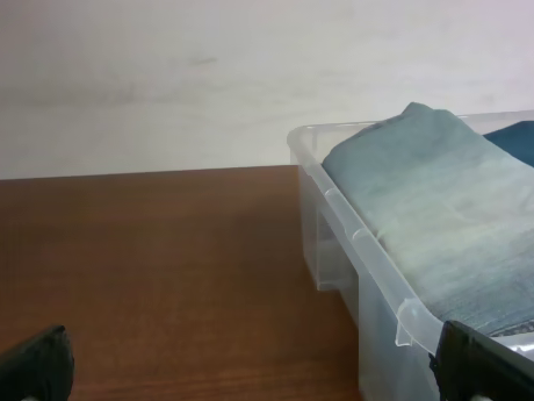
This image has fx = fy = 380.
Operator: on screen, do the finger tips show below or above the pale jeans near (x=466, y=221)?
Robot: The finger tips appear below the pale jeans near (x=466, y=221) in the image.
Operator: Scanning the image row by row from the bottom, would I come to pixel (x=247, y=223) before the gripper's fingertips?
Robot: No.
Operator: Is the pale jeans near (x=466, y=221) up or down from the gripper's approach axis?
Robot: It's down in the gripper's frame.
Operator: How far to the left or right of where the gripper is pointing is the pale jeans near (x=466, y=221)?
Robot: Probably 13.7cm right.
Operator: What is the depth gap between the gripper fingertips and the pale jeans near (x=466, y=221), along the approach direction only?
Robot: Around 14.8cm forward.
